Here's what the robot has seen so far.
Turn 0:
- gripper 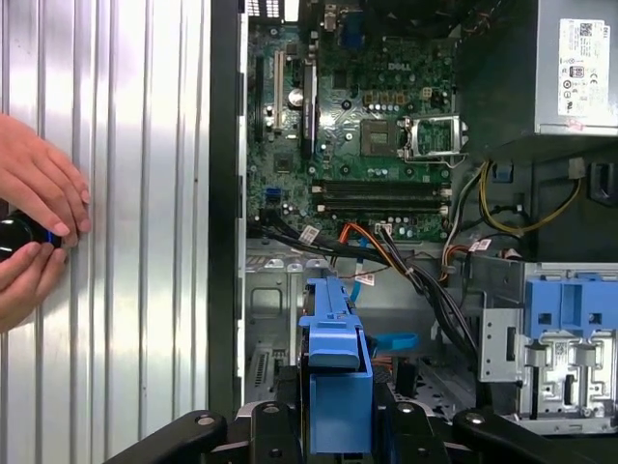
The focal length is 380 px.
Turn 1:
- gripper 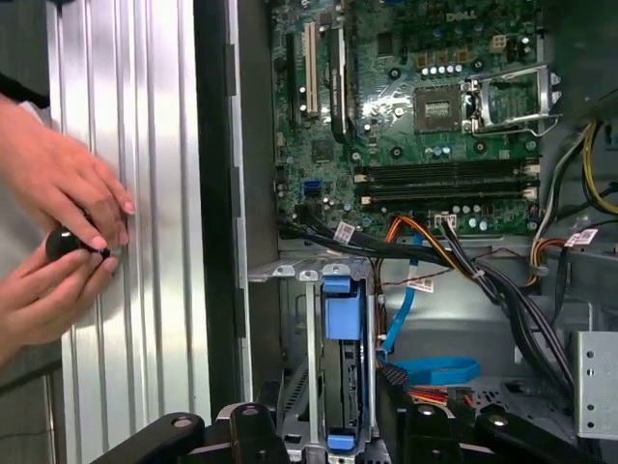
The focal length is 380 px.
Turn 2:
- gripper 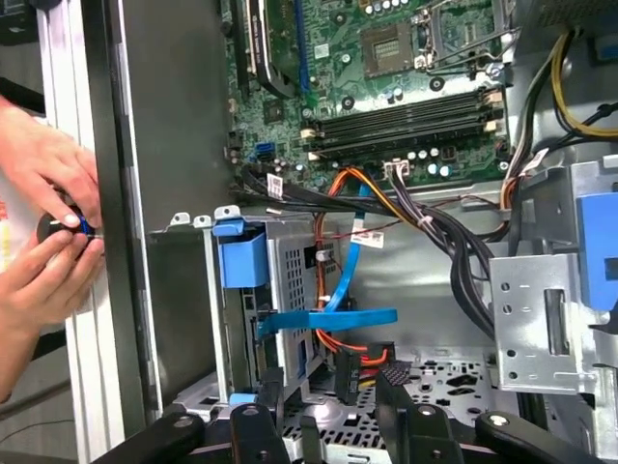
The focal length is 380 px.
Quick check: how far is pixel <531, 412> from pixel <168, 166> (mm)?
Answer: 265 millimeters
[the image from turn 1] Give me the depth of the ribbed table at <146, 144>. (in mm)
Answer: 440 millimeters
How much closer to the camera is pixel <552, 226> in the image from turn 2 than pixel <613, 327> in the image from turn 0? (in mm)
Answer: 108 millimeters
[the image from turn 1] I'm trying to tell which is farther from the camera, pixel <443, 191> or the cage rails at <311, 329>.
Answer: Pixel <443, 191>
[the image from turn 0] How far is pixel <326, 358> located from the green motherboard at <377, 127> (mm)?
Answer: 363 millimeters
